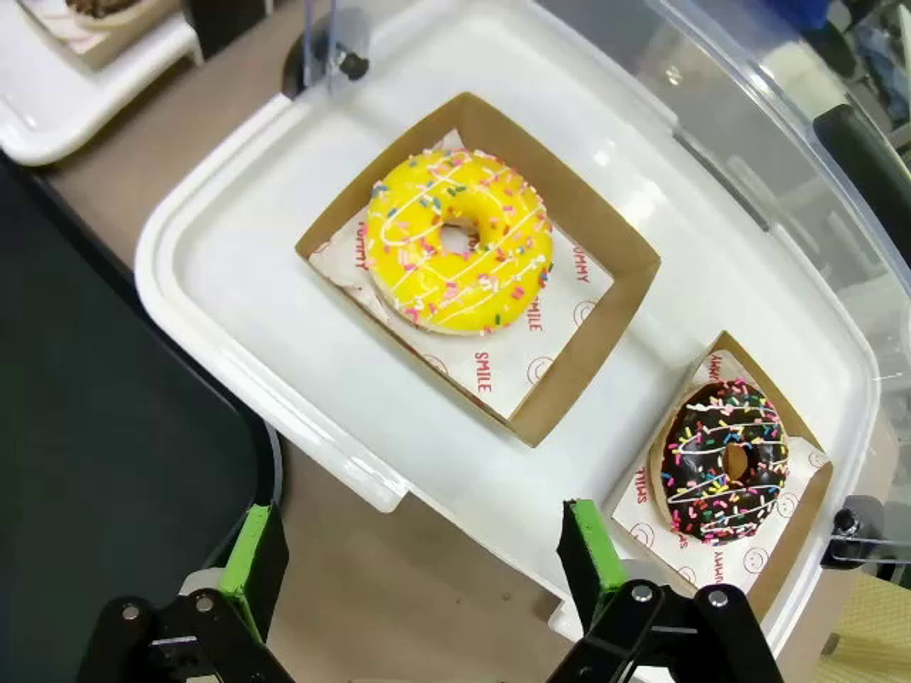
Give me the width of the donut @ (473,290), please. Around 89mm across.
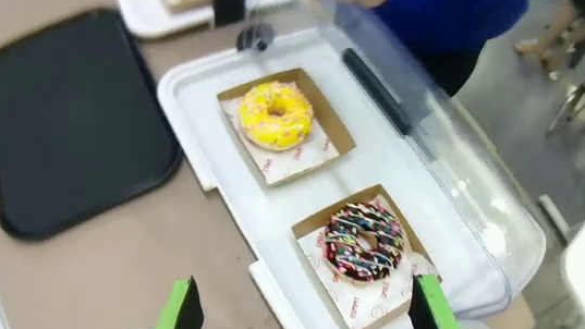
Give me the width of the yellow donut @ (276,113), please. Around 91mm across.
